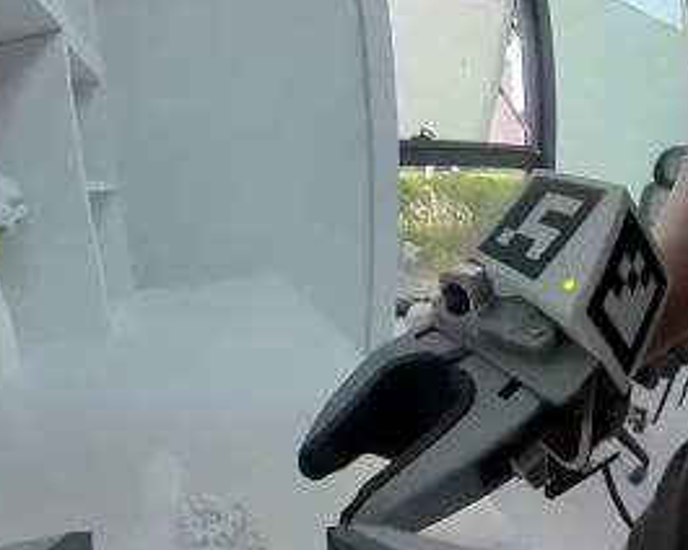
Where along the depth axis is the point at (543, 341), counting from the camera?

Measured from the camera, the point at (543, 341) is 0.175 meters away.

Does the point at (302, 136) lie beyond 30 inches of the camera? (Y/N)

Y

